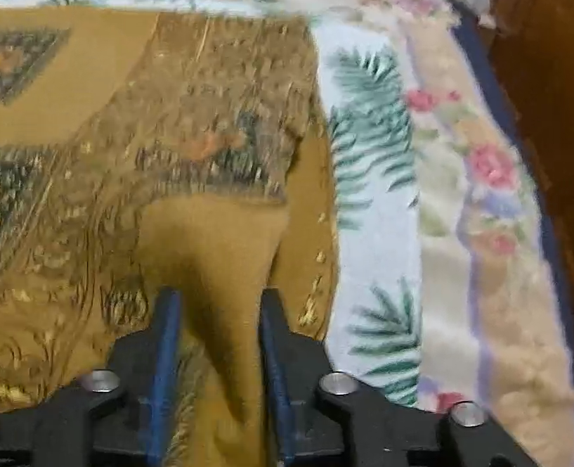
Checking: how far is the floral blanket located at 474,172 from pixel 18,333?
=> ~69.4cm.
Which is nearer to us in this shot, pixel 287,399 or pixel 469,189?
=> Pixel 287,399.
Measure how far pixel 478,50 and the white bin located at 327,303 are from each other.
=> No white bin in this image.
